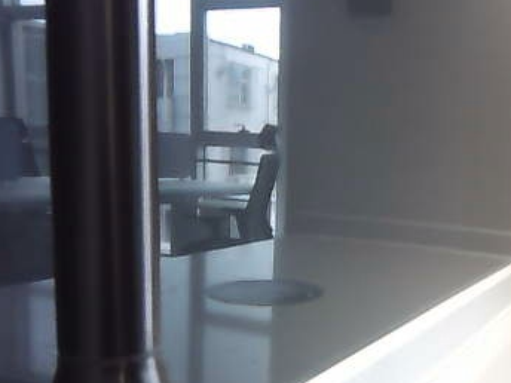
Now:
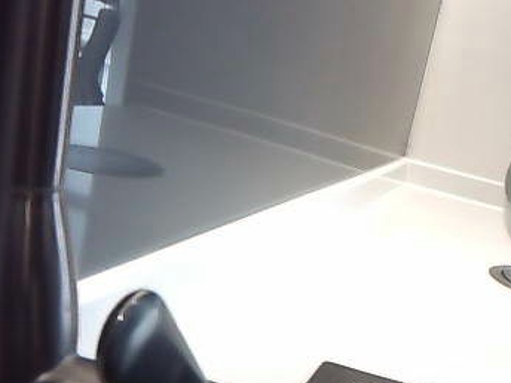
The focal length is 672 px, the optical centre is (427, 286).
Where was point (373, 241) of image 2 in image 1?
out of view
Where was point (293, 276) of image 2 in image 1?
[455, 382]
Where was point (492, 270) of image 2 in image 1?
out of view
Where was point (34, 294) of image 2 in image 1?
out of view
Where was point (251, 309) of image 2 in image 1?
out of view
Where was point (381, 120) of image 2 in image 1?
out of view
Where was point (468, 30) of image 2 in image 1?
out of view
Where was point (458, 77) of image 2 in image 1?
out of view
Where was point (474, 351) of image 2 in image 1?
out of view
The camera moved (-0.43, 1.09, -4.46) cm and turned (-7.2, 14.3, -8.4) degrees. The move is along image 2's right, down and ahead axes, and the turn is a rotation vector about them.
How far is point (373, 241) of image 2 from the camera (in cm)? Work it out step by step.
In image 1: out of view, so can't triangulate
Depth ≈ 86.1 cm
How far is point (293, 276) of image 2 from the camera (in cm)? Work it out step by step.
In image 1: (455, 382)
Lens distortion: small
Corrected for the turn = (455, 382) rotated by (7.2, -14.3, 8.4) degrees = (278, 289)
Parallax in x = 278 − 293 = -15 px
Pixels from centre = 278 − 427 = -149 px
Depth = (focal length × move right − pixels from centre × move ahead) / parallax = (672 × (-0.43) − (-149) × (-4.46)) / (-15) = (-288.96 − 664.54) / (-15) = -953.5 / (-15) = 63.6 cm
